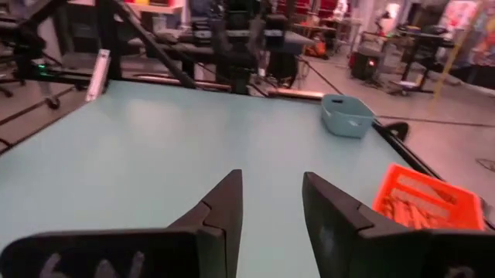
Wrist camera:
Lining the jaws up with the orange bin at x=423, y=203 requires a translation of 254 millimetres right and 169 millimetres down.
Looking down the gripper's axis, the fingertips are behind the orange bin at x=423, y=203 by 228 millimetres.
